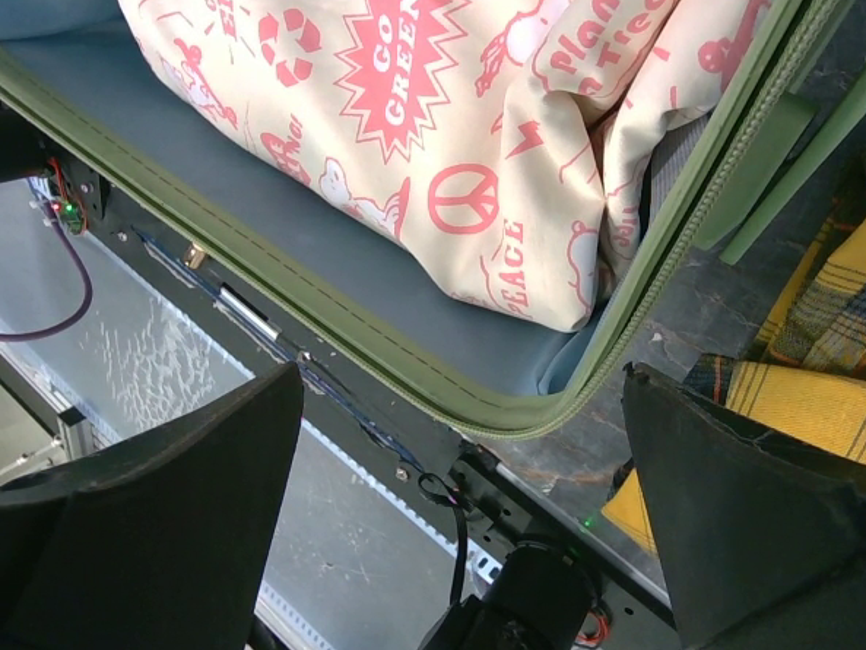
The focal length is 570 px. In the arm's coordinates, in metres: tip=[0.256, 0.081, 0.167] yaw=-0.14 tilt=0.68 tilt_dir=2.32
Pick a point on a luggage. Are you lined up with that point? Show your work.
Luggage: pixel (491, 374)
Spot straight below the gripper: (566, 276)
Error right in the image: about -0.026 m
Error up in the image: about -0.047 m
Image right, in the arm's axes = (cos(yaw), sin(yaw)) = (cos(-0.14), sin(-0.14)) = (0.990, -0.140)
Image up, in the arm's axes = (-sin(yaw), cos(yaw)) = (0.140, 0.990)
Move = error right * image right + error up * image up = -0.026 * (0.990, -0.140) + (-0.047) * (0.140, 0.990) = (-0.032, -0.043) m
Target = tip + move = (0.256, 0.081) + (-0.032, -0.043) = (0.224, 0.038) m
Length of the move = sqrt((-0.032)^2 + (-0.043)^2) = 0.054 m
Lined up (within 0.02 m)? 0.054 >= 0.02, so no
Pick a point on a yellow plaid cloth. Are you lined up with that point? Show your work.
Yellow plaid cloth: pixel (841, 377)
Spot straight below the gripper: (566, 276)
Error right in the image: about 0.095 m
Error up in the image: about -0.040 m
Image right, in the arm's axes = (cos(yaw), sin(yaw)) = (cos(-0.14), sin(-0.14)) = (0.990, -0.140)
Image up, in the arm's axes = (-sin(yaw), cos(yaw)) = (0.140, 0.990)
Move = error right * image right + error up * image up = 0.095 * (0.990, -0.140) + (-0.040) * (0.140, 0.990) = (0.088, -0.053) m
Target = tip + move = (0.256, 0.081) + (0.088, -0.053) = (0.344, 0.028) m
Length of the move = sqrt(0.088^2 + (-0.053)^2) = 0.103 m
Lined up (within 0.02 m)? 0.103 >= 0.02, so no
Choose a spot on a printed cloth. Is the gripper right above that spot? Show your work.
Printed cloth: pixel (433, 89)
Spot straight below the gripper: (566, 276)
Error right in the image: about -0.060 m
Error up in the image: about 0.058 m
Image right, in the arm's axes = (cos(yaw), sin(yaw)) = (cos(-0.14), sin(-0.14)) = (0.990, -0.140)
Image up, in the arm's axes = (-sin(yaw), cos(yaw)) = (0.140, 0.990)
Move = error right * image right + error up * image up = -0.060 * (0.990, -0.140) + 0.058 * (0.140, 0.990) = (-0.051, 0.066) m
Target = tip + move = (0.256, 0.081) + (-0.051, 0.066) = (0.205, 0.147) m
Length of the move = sqrt((-0.051)^2 + 0.066^2) = 0.083 m
Lined up (within 0.02 m)? 0.083 >= 0.02, so no
